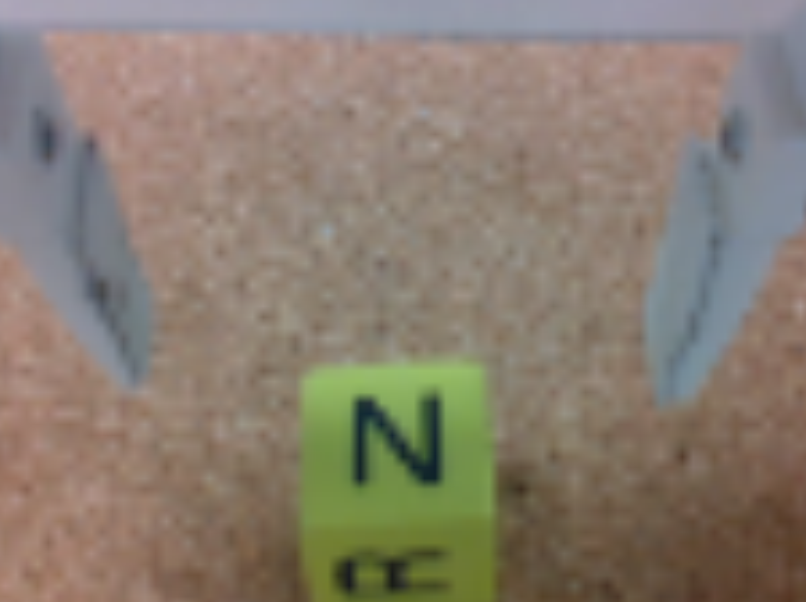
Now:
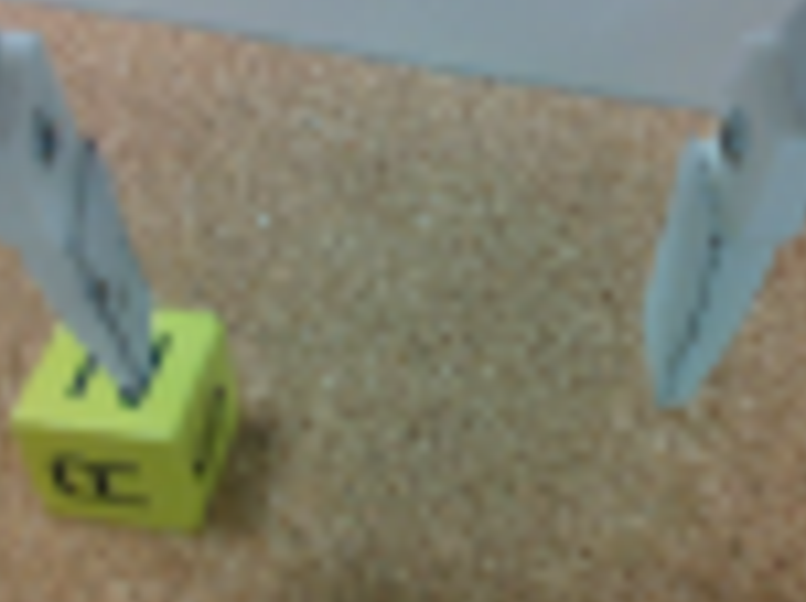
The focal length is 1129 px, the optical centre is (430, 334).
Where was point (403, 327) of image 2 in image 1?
[622, 335]
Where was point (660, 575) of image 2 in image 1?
out of view
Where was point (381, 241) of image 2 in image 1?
[558, 244]
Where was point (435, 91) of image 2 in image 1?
[545, 72]
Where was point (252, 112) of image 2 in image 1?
[358, 127]
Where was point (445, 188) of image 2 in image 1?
[602, 174]
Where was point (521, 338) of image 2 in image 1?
[755, 324]
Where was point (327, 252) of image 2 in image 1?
[505, 266]
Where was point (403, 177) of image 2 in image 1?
[551, 170]
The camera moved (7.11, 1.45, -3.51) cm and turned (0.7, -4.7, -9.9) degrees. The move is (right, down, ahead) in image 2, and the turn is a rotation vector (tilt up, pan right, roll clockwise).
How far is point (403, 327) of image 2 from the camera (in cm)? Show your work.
Same point in image 1: (622, 335)
Lens distortion: small
With the camera's turn undone = (622, 335) rotated by (-0.7, 4.7, 9.9) degrees = (714, 391)
Parallax in x = 714 - 403 = 311 px
Pixels from centre = 714 - 430 = 284 px
Depth = (focal length · move right - pixels from centre · move ahead) / parallax = (1129 · 7.11 - 284 · (-3.51)) / 311 = (8027.19 - (-996.84)) / 311 = 9024.03 / 311 = 29.0 cm
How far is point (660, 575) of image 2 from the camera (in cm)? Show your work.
Same point in image 1: out of view, so can't triangulate
Depth by eye ≈ 24.1 cm
